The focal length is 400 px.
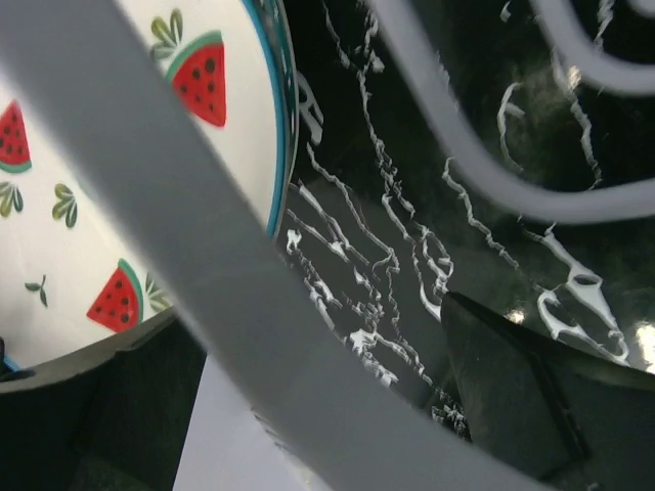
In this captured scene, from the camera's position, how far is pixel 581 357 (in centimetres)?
8.6

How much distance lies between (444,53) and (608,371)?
98 mm

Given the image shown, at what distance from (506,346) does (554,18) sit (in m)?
0.08

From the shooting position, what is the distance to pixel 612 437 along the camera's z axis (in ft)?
0.20

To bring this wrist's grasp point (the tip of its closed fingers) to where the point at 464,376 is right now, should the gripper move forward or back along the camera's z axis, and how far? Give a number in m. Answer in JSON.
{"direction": "back", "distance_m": 0.023}

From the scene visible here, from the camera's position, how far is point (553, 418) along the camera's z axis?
0.250 feet

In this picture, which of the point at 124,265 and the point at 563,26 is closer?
the point at 563,26

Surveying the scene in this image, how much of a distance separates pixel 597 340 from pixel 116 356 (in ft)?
0.52

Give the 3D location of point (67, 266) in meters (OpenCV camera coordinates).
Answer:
(-0.127, 0.008, 0.190)

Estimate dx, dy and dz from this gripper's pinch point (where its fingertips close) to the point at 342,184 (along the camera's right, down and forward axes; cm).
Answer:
(0.7, -5.0, 3.7)

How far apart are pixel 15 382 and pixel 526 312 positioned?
16.2 centimetres

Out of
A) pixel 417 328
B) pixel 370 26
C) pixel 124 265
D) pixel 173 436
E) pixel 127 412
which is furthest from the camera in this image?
pixel 417 328

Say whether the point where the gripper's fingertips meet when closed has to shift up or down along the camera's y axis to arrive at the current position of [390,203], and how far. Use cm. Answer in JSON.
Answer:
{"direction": "up", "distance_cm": 4.0}

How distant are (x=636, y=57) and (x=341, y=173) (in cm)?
11.1

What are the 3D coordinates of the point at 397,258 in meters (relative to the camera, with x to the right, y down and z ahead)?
(0.031, 0.004, 0.191)

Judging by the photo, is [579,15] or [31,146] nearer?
[579,15]

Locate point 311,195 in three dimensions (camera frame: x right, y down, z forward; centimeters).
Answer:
(-1.0, -2.8, 20.5)

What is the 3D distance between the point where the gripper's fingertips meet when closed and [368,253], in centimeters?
5.9

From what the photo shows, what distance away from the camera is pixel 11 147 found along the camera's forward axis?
201 mm

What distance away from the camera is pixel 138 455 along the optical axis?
0.303 feet

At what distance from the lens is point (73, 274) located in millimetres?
189

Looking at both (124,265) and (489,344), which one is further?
(124,265)

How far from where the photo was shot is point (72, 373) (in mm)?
76

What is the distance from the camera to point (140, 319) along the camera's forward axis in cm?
17.6

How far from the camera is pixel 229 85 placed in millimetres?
150

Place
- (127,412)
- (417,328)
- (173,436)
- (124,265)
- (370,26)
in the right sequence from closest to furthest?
(127,412) < (173,436) < (370,26) < (124,265) < (417,328)

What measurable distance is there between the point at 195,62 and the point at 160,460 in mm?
138
